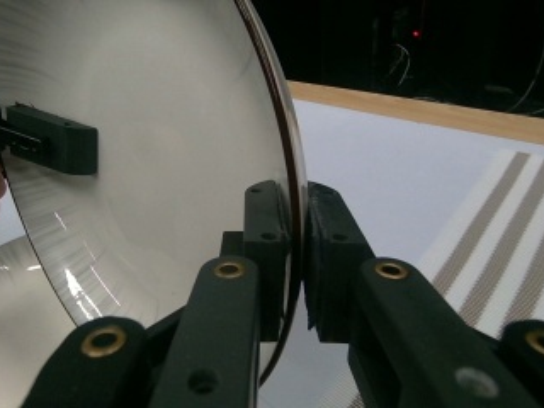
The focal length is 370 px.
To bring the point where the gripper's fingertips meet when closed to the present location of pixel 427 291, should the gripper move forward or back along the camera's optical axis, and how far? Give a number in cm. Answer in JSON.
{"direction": "back", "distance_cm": 4.9}

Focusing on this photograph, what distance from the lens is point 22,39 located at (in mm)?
166

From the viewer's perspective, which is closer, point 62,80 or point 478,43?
point 62,80

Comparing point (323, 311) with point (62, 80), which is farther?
point (62, 80)

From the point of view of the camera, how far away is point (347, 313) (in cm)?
7.8

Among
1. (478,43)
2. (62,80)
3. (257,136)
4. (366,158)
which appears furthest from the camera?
(478,43)

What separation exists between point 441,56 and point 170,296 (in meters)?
1.836

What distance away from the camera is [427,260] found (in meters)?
0.273

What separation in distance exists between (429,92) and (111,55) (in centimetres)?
189.2

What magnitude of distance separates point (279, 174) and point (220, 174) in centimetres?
3.4

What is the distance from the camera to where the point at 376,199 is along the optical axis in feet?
1.110

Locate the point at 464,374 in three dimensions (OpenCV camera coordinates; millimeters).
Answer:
(24, 21, 46)

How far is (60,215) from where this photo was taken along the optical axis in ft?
0.617

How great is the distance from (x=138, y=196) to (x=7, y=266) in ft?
0.716

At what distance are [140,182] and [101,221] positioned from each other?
0.117 feet

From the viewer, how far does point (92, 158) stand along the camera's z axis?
17.4 cm

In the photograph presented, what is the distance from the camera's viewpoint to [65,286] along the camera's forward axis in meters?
0.186

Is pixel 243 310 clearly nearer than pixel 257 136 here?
Yes

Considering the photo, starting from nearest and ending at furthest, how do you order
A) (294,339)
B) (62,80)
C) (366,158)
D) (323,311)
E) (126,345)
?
1. (126,345)
2. (323,311)
3. (62,80)
4. (294,339)
5. (366,158)

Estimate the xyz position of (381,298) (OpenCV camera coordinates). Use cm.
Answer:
(1.8, 1.6, 6.2)

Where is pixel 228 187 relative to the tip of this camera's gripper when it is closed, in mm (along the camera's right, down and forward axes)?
(-21, -12, 19)

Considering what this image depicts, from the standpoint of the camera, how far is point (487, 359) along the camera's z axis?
0.158ft

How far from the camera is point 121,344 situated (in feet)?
0.175

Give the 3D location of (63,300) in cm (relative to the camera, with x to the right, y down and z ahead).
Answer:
(-10.7, 4.9, 18.5)

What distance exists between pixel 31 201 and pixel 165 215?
0.081 m

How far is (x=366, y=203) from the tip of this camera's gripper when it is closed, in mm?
237

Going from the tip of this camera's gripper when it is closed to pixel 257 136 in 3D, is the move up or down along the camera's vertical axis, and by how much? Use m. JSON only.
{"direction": "up", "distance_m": 0.027}
